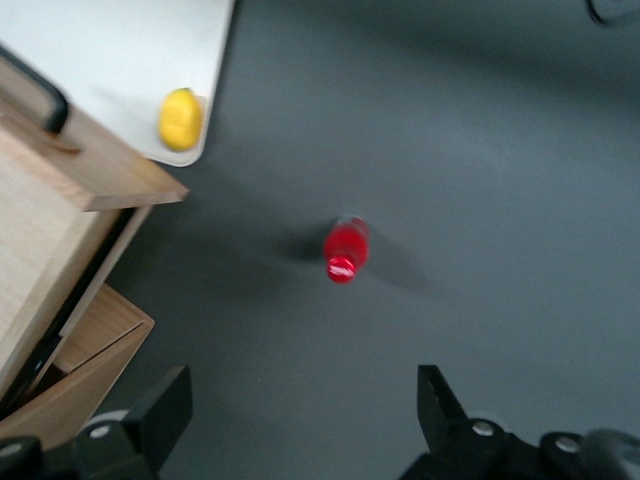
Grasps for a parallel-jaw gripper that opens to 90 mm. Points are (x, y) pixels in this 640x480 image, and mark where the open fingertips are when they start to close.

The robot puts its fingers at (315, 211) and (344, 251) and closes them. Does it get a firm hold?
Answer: No

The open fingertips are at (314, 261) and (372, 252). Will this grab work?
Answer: Yes

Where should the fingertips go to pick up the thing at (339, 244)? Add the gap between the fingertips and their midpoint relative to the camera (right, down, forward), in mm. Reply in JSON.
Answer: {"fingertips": [[307, 247], [382, 267]], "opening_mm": 82, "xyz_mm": [21, 18, 407]}

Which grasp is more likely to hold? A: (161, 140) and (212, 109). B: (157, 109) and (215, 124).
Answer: B

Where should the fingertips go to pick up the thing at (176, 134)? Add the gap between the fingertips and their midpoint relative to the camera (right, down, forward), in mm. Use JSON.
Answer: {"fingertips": [[156, 112], [213, 135]], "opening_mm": 87, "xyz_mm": [-194, -162, 534]}

